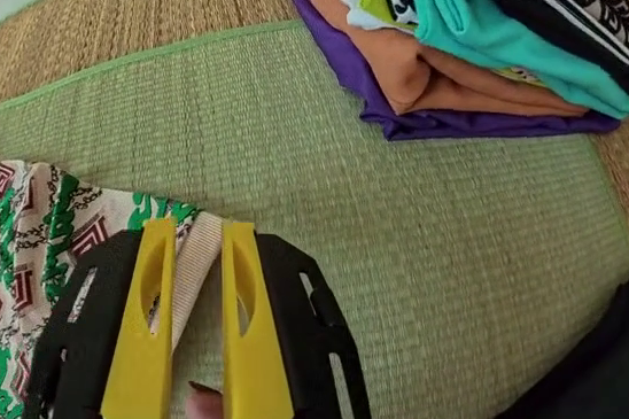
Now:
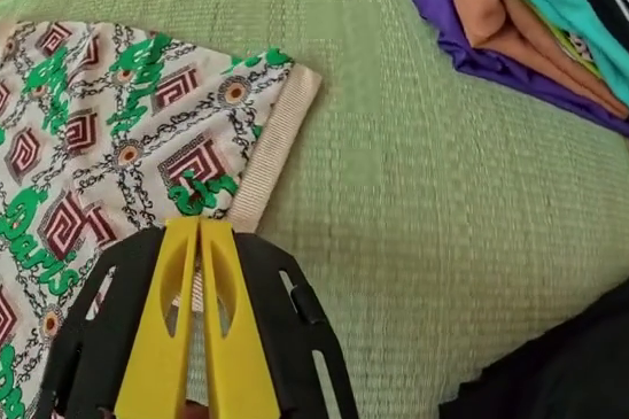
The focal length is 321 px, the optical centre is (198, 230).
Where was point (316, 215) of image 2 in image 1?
hidden
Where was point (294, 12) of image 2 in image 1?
[209, 119]
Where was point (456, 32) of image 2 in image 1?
[379, 103]
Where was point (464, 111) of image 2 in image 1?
[401, 189]
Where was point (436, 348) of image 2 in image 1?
out of view
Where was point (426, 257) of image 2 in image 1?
[373, 367]
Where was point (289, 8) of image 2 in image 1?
[204, 115]
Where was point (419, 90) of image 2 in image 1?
[348, 179]
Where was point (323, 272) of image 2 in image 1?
hidden
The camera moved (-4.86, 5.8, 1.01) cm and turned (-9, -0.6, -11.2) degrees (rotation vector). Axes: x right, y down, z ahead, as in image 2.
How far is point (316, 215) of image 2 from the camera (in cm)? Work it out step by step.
Same point in image 1: hidden, so can't triangulate
Estimated depth ≈ 19.1 cm
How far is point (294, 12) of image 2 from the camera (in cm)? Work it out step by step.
Same point in image 1: (209, 119)
Lens distortion: too large to triangulate
Estimated depth ≈ 23.3 cm
